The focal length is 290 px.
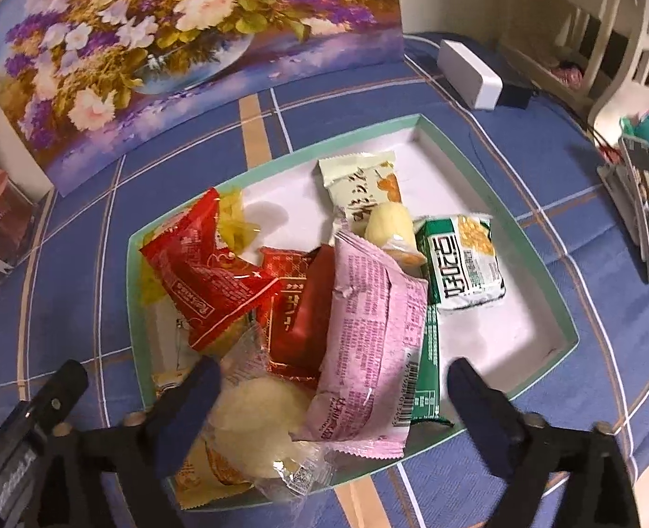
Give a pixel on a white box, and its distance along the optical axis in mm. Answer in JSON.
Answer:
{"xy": [467, 71], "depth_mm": 250}

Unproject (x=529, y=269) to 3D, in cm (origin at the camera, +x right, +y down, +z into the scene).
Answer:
(14.8, 0.3, 17.2)

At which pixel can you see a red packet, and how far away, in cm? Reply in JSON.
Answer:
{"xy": [206, 274], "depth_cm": 14.9}

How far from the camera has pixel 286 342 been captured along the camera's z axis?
0.155 m

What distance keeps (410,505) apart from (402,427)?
0.285ft

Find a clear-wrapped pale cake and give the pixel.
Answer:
(255, 420)

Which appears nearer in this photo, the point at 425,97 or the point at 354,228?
the point at 354,228

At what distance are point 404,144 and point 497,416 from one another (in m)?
0.246

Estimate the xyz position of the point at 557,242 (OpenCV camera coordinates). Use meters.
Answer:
(0.204, -0.021, 0.192)

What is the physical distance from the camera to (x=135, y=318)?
0.192 m

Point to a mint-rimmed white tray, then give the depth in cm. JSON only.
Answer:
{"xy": [420, 119], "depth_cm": 23.0}

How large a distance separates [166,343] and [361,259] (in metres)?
0.169

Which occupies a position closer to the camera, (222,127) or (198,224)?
(198,224)

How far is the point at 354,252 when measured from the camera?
0.136m

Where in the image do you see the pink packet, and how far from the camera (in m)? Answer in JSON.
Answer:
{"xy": [373, 330], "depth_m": 0.119}

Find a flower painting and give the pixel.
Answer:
(185, 28)

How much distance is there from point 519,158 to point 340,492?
33.3 cm

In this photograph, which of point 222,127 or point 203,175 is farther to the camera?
point 222,127

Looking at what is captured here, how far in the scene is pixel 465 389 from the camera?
8.2 centimetres

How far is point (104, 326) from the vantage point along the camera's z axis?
0.221 metres

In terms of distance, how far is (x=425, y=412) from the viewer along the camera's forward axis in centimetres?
13.8

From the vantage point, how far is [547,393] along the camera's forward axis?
0.147 metres

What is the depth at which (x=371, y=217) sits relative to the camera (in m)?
0.184
